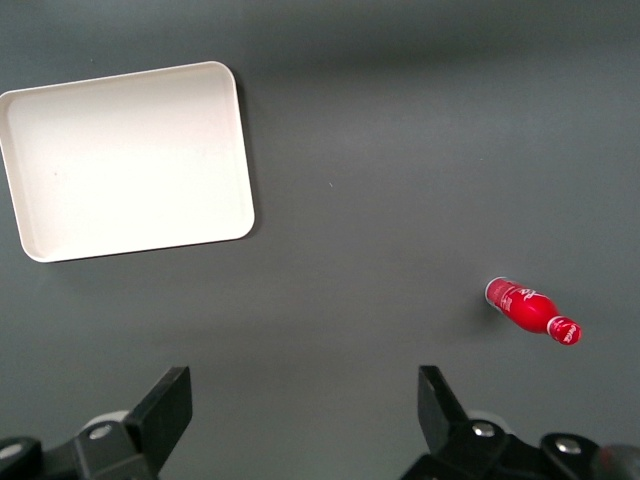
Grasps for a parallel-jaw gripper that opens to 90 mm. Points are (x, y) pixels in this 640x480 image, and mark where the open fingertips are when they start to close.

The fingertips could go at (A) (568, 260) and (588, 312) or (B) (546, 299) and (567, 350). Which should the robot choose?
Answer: B

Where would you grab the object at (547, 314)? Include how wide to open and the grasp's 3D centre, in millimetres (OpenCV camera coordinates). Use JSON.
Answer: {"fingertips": [[538, 341], [560, 304]], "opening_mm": 50, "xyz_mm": [262, 96, 446]}

